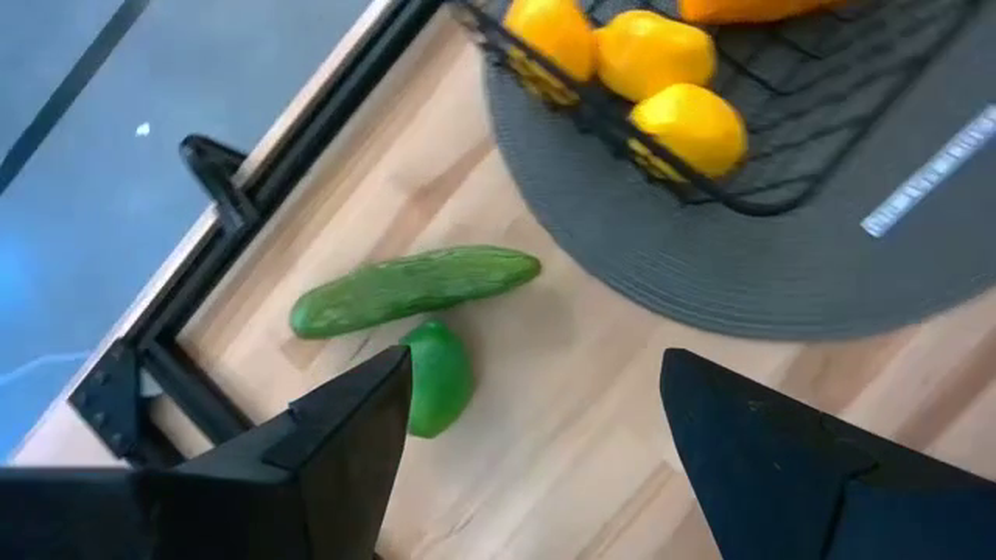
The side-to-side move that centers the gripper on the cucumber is sixty-three millimetres left.
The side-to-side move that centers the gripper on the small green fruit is forty-six millimetres left.
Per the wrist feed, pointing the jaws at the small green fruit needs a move down.
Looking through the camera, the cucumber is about three hundred two millimetres away.
